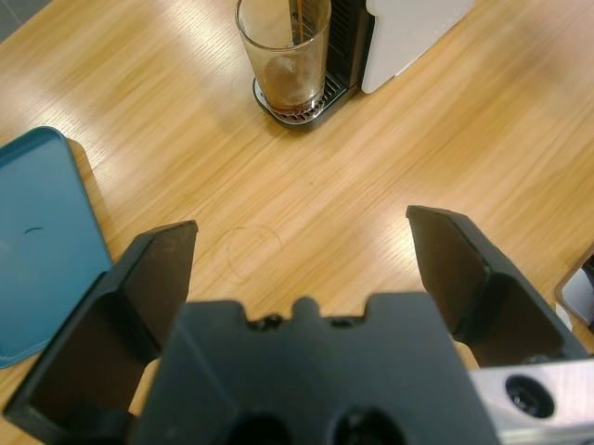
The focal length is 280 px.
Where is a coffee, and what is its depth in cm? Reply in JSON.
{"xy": [290, 81], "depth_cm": 22.7}
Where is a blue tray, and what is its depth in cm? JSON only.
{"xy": [42, 237], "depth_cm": 29.0}
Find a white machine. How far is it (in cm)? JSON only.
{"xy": [409, 33], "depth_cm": 25.2}
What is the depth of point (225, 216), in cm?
28.6
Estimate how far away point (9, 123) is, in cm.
31.8
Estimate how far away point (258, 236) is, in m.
0.281
